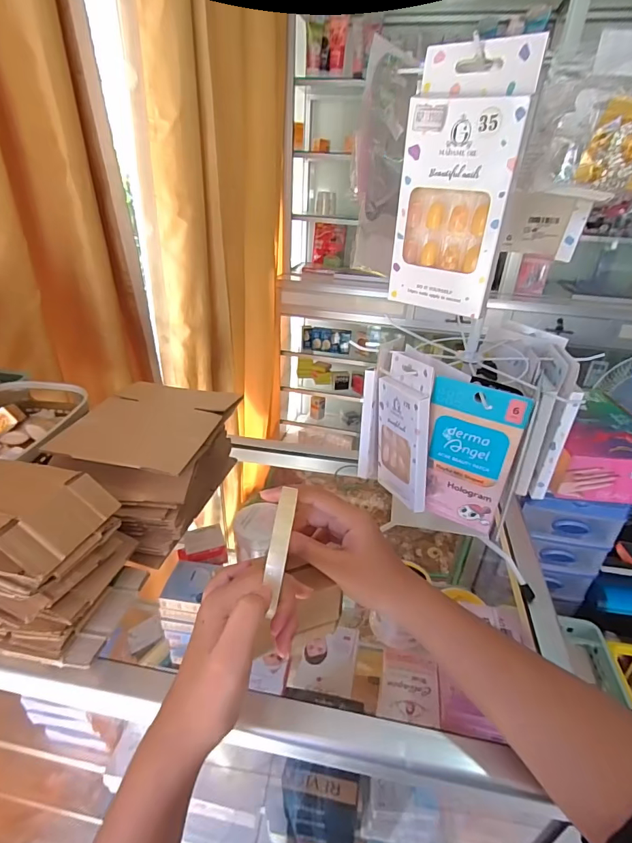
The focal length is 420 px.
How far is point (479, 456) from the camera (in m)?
0.382
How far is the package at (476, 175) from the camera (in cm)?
26.2
